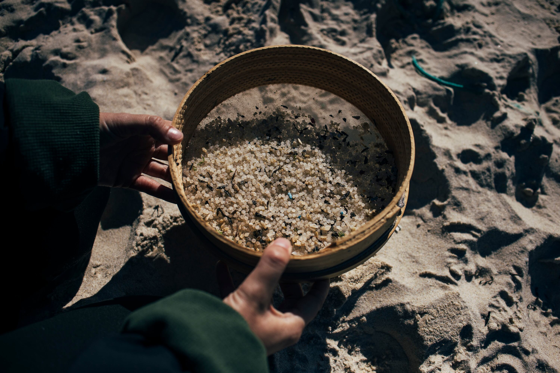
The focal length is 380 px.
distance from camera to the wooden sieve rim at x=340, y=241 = 31.3 cm
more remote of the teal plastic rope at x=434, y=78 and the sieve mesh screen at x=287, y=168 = the teal plastic rope
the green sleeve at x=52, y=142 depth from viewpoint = 33.8 cm
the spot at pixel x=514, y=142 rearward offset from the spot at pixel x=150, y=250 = 7.2 cm
